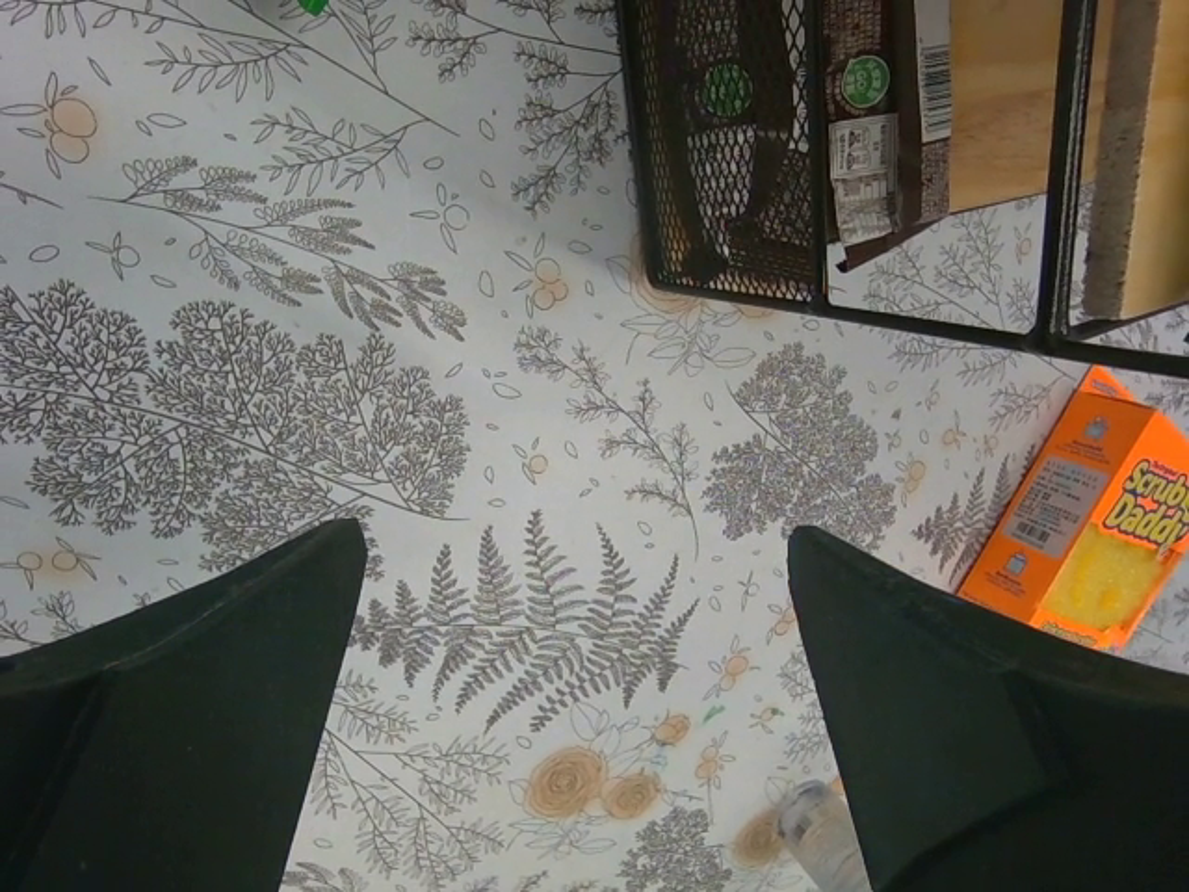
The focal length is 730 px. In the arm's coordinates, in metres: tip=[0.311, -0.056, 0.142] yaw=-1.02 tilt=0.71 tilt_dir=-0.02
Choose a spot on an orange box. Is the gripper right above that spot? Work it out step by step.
Orange box: pixel (1084, 549)
Spot straight below the gripper: (428, 410)
Offset right in the picture ≈ 0.323 m
Offset up in the picture ≈ -0.094 m
Picture right, in the arm's axes = (cos(yaw), sin(yaw)) = (cos(-1.02), sin(-1.02)) = (0.523, -0.852)
Picture up, in the arm's axes = (-sin(yaw), cos(yaw)) = (0.852, 0.523)
Move = offset right * picture right + offset up * picture up = 0.323 * (0.523, -0.852) + (-0.094) * (0.852, 0.523) = (0.089, -0.324) m
Target = tip + move = (0.311, -0.056) + (0.089, -0.324) = (0.400, -0.380) m
Distance to move = sqrt(0.089^2 + (-0.324)^2) = 0.336 m
Lined up (within 0.02 m)? 0.336 >= 0.02, so no
